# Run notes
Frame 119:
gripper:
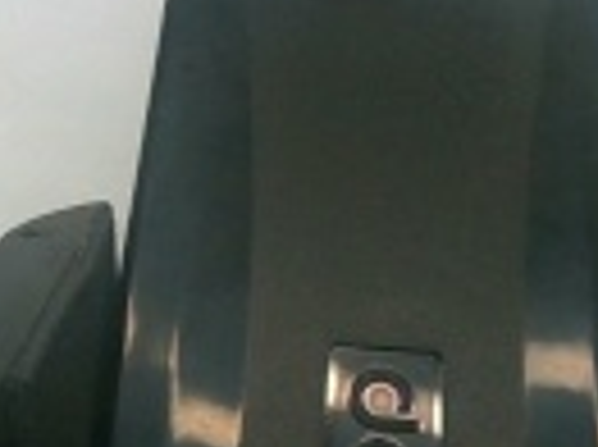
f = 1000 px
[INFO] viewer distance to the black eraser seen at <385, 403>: 81 millimetres.
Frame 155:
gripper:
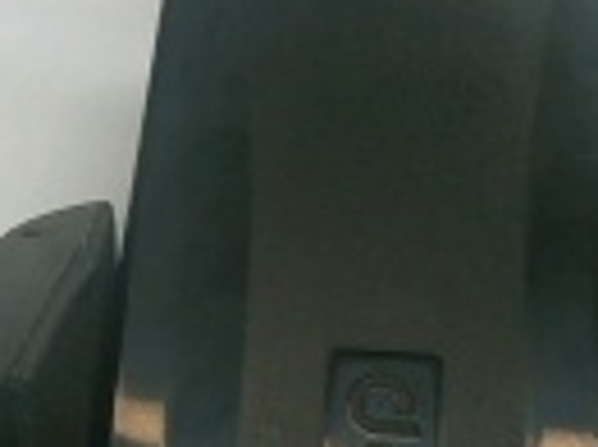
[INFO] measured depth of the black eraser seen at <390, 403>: 82 millimetres.
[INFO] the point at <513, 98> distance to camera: 98 millimetres.
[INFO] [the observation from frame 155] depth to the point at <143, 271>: 89 millimetres.
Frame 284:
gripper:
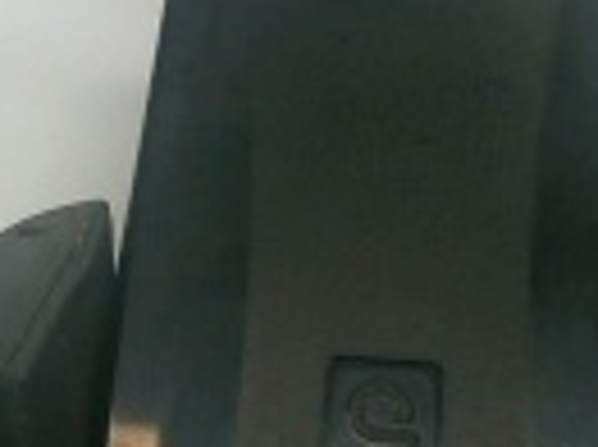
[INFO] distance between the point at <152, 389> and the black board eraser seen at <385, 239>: 24 millimetres.
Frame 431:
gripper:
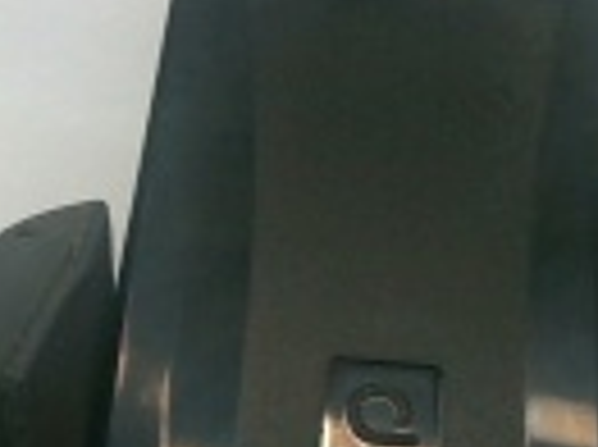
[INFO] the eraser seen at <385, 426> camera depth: 80 millimetres.
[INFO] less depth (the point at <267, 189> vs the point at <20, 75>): The point at <267, 189>.
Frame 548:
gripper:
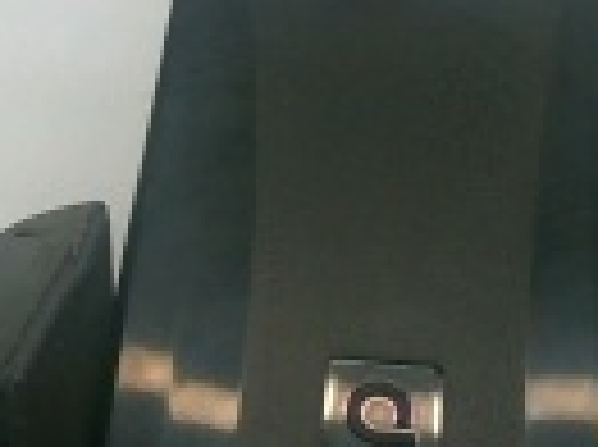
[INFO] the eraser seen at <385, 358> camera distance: 84 millimetres.
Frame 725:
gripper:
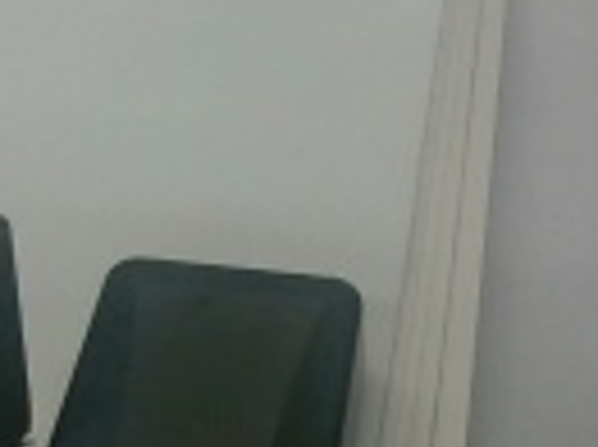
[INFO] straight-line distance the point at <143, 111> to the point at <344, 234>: 69 millimetres.
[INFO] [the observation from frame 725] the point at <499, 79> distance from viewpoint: 275 millimetres.
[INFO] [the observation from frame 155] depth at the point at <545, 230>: 91 millimetres.
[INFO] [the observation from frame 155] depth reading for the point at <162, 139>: 95 millimetres.
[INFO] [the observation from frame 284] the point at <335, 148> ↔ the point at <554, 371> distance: 29 millimetres.
